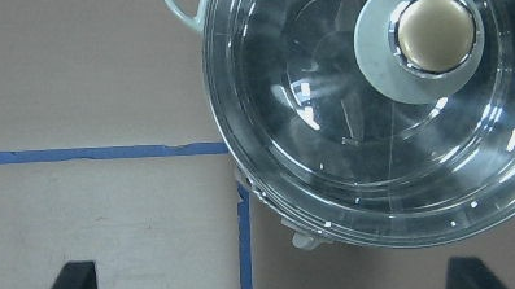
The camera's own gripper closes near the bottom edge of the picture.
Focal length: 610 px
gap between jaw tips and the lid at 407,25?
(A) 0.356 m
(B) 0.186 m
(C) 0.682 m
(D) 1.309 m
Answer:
(B) 0.186 m
